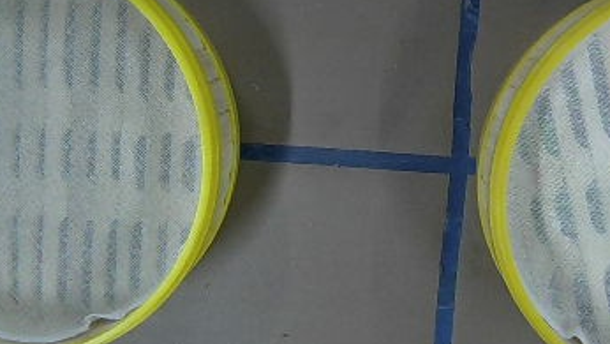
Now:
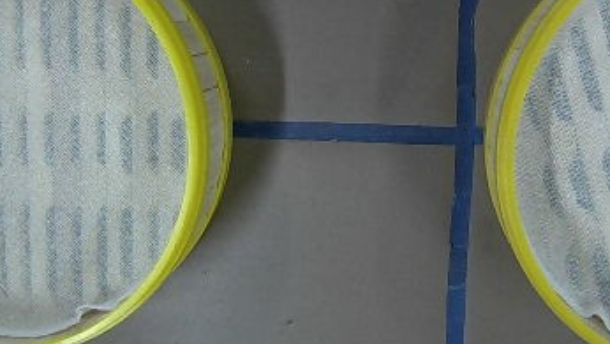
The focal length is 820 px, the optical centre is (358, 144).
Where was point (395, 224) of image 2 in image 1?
[390, 246]
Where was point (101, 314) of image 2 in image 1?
[109, 323]
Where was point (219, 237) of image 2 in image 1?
[222, 252]
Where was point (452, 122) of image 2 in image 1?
[447, 152]
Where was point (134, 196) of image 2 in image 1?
[145, 212]
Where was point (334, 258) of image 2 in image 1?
[331, 276]
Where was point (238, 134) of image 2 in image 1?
[245, 157]
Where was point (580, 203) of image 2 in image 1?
[564, 232]
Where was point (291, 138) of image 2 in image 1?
[295, 162]
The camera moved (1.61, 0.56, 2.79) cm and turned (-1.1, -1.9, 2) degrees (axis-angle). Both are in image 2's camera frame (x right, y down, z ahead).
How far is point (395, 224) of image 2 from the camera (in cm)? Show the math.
Same point in image 1: (390, 246)
Lens distortion: small
Without the rotation = (390, 246) rotated by (1.1, 1.9, -2) degrees = (420, 229)
Shift in x = 420 - 395 = 25 px
Pixels from centre = 420 - 358 = 62 px
Depth = (focal length · move right - pixels from centre · move ahead) / shift = (820 · 1.61 - 62 · 2.79) / 25 = (1320.2 - 172.98) / 25 = 1147.22 / 25 = 45.9 cm
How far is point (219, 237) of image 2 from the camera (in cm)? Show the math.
Same point in image 1: (222, 252)
Lens distortion: small
Without the rotation = (222, 252) rotated by (1.1, 1.9, -2) degrees = (254, 240)
Shift in x = 254 - 219 = 35 px
Pixels from centre = 254 - 358 = -104 px
Depth = (focal length · move right - pixels from centre · move ahead) / shift = (820 · 1.61 - (-104) · 2.79) / 35 = (1320.2 - (-290.16)) / 35 = 1610.36 / 35 = 46.0 cm
